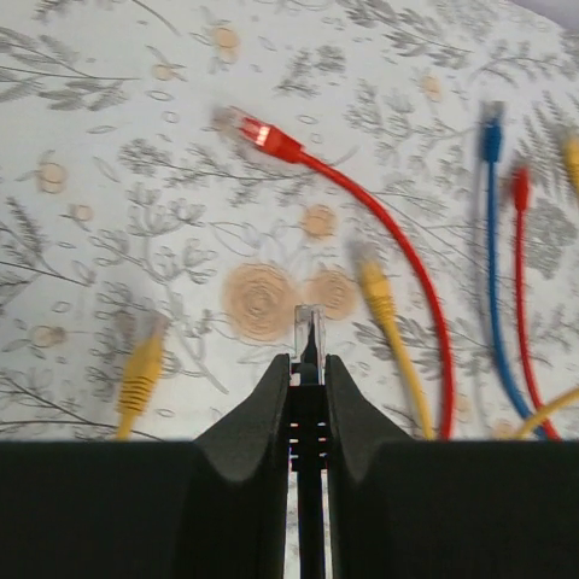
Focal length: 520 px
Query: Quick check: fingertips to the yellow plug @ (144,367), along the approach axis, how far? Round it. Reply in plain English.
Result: Counting only the direction the gripper points, the yellow plug @ (144,367) is ahead of the jaw tips by 3 cm.
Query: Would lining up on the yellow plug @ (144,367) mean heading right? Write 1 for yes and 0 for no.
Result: 0
